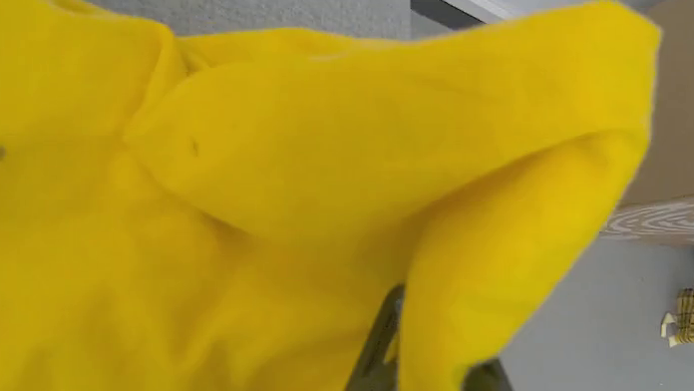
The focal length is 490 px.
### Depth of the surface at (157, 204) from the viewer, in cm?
15 centimeters

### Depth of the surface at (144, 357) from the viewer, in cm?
15 centimeters

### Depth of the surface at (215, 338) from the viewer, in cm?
16 centimeters

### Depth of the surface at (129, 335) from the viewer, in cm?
15 centimeters

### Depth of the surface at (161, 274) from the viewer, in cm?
16 centimeters

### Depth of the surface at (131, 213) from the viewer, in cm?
15 centimeters

